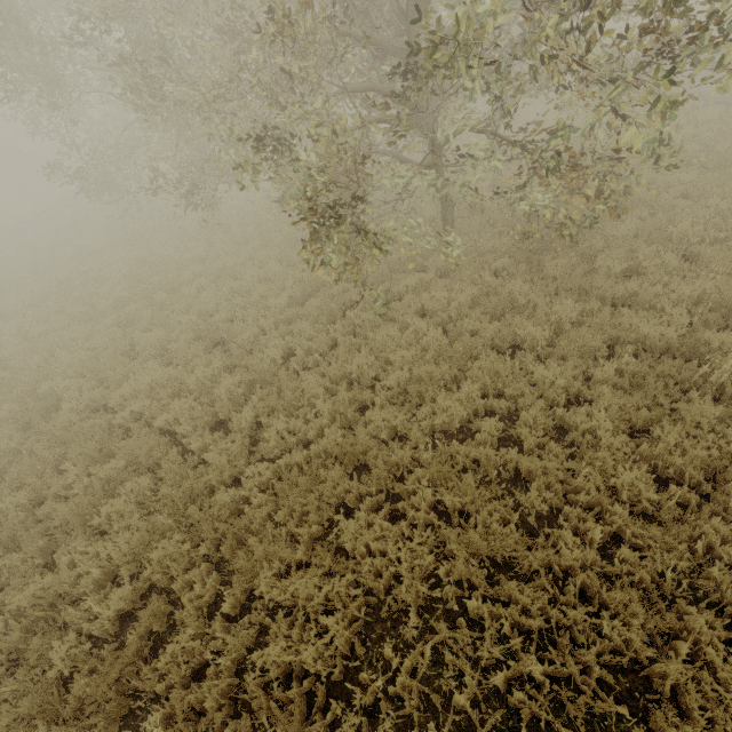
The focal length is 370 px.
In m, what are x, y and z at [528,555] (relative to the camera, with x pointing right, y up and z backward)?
(1.83, -2.12, -4.10)

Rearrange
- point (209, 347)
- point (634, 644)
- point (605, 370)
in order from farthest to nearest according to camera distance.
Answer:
point (209, 347) > point (605, 370) > point (634, 644)

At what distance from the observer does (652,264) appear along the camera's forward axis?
23.3ft

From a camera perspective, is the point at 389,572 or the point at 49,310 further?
the point at 49,310

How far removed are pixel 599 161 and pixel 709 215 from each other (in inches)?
140

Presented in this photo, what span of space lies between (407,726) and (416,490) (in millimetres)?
2393

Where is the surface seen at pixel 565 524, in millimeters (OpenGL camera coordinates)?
(2330, -1850, -4273)

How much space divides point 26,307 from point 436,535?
1814 centimetres

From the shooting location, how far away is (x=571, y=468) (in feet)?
16.8

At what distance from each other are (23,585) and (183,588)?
104 inches

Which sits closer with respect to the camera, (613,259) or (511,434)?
(511,434)

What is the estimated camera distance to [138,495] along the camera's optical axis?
638cm

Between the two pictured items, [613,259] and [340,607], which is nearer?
[340,607]

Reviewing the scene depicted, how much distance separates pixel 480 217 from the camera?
9.91 meters

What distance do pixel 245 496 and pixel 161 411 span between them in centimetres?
312

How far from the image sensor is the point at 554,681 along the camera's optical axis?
364 centimetres

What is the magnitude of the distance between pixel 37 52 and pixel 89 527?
13.3 meters

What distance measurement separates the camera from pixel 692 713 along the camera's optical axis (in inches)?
126

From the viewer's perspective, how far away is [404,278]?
27.3 feet

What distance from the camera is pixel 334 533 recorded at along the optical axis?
16.0 ft

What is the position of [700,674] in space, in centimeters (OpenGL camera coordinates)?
(302, -279, -331)

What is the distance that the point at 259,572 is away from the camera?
485cm

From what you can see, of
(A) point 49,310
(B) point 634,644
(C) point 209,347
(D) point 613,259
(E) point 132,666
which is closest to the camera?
(B) point 634,644
